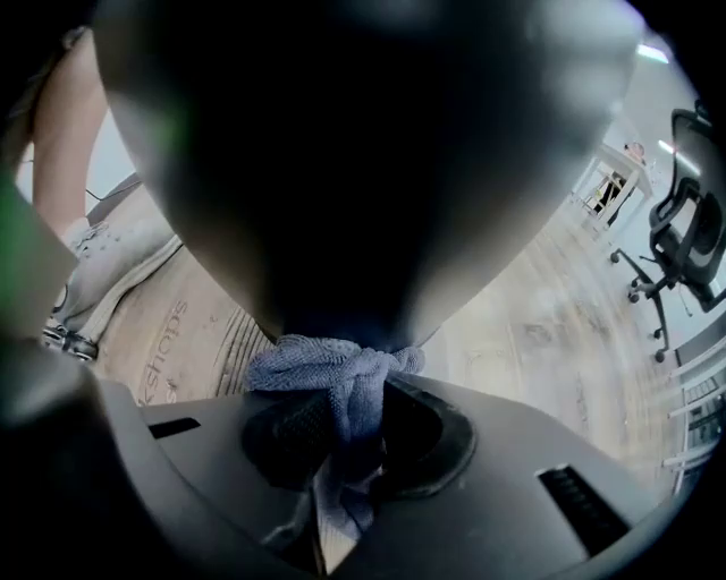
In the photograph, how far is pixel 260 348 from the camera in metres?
0.133

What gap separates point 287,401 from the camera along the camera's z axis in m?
0.063

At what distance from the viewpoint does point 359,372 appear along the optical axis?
0.087 m

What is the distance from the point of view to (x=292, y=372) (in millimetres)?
79

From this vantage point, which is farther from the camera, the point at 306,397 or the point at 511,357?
the point at 511,357

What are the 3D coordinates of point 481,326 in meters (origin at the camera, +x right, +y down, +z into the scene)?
(0.127, 0.042, 0.156)

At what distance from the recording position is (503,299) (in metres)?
0.179

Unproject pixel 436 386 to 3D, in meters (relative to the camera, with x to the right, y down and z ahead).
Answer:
(0.038, 0.050, 0.075)

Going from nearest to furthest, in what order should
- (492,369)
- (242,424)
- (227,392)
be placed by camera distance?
(242,424)
(227,392)
(492,369)

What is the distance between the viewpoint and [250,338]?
137 mm

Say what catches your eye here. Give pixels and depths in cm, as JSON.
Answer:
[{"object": "bunched blue-grey cloth", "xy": [338, 380], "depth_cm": 8.4}]

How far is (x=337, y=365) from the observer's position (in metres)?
0.085

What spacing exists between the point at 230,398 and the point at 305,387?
0.036 metres

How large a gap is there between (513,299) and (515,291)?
1.9 centimetres

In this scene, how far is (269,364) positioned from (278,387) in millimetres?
13

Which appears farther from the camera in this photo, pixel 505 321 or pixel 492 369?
pixel 505 321

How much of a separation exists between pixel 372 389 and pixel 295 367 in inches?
1.72

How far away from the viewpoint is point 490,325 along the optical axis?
15.7 centimetres
